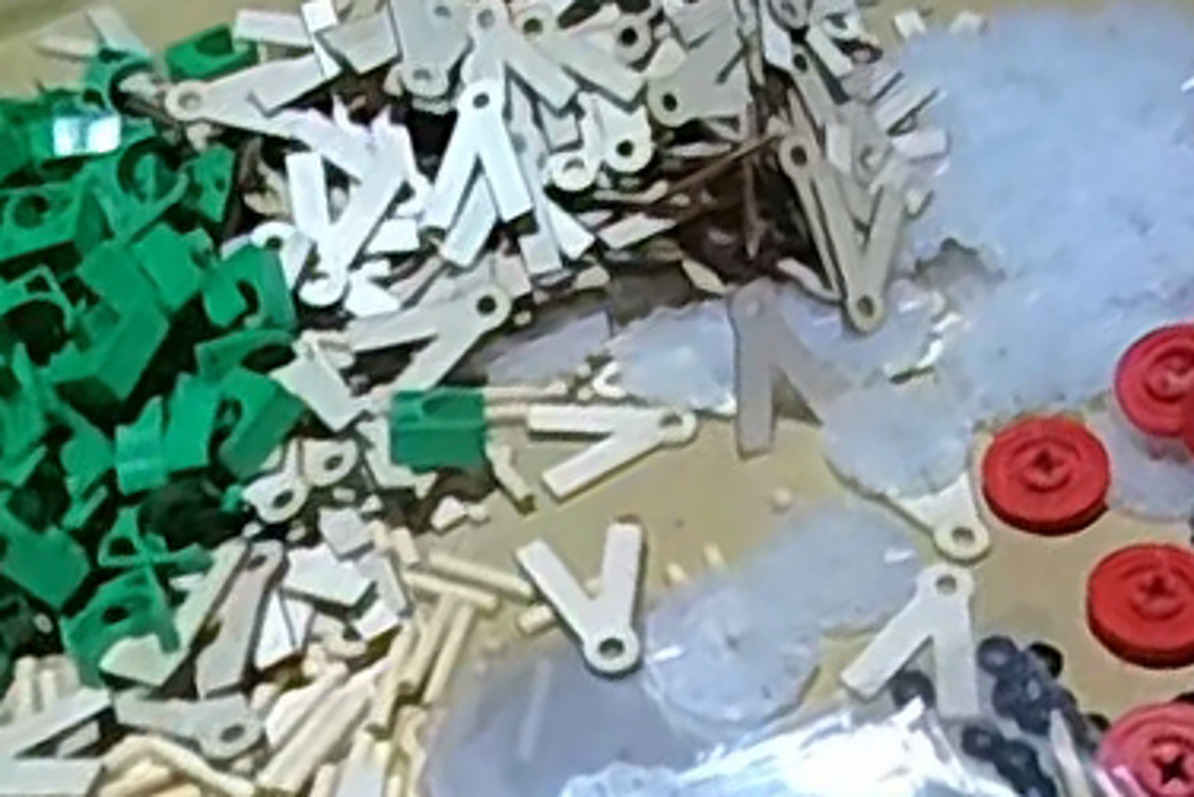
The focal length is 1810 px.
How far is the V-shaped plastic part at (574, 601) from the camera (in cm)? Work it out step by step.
Endpoints: (614, 522), (614, 677)
Actual span ≈ 3.8 cm
Apparent span = 677 − 522 = 155 px
Depth = focal length × actual span / apparent span = 1810 × 3.8 / 155 = 44.4 cm
